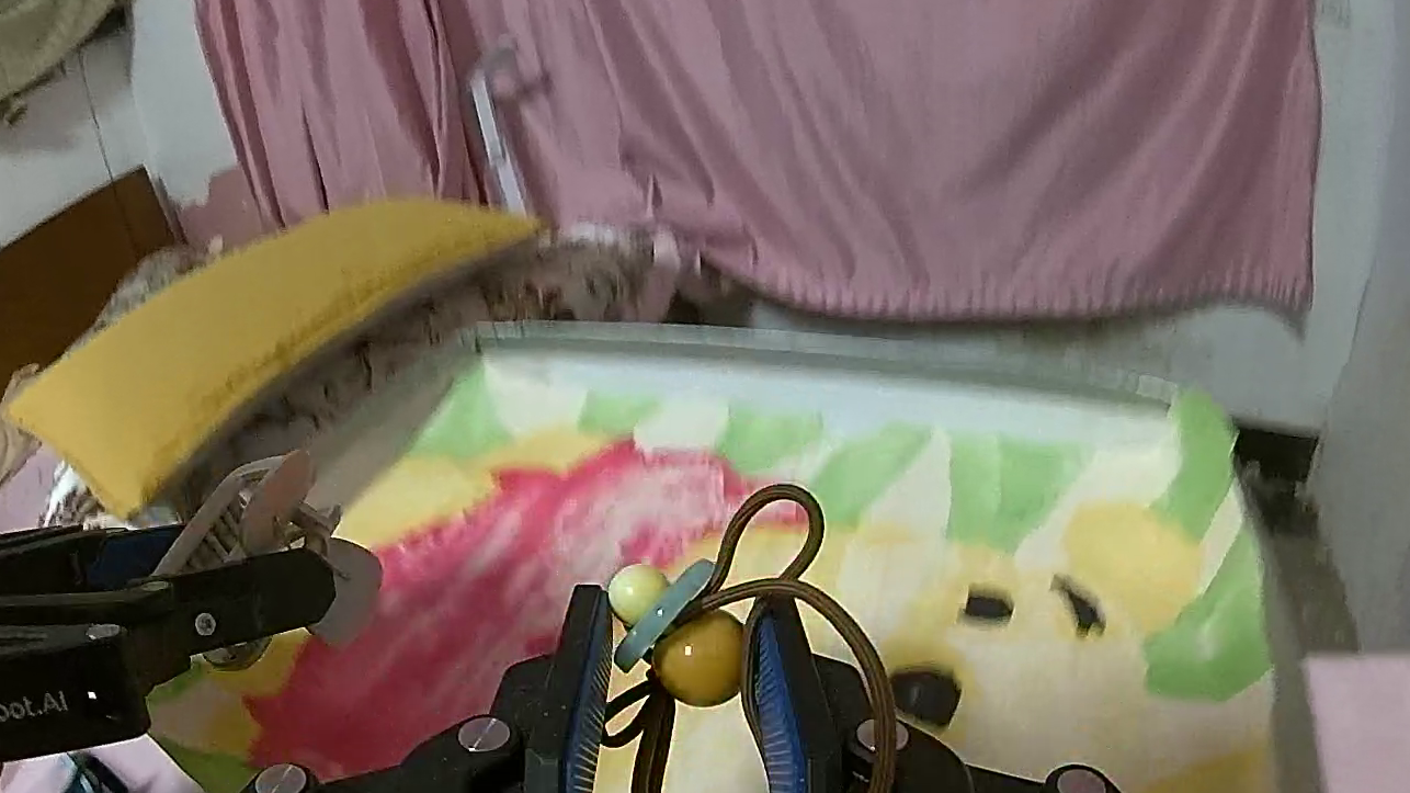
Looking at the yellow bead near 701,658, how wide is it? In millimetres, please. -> 15
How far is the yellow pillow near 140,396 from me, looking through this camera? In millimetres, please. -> 428
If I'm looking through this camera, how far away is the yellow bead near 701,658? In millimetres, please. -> 105
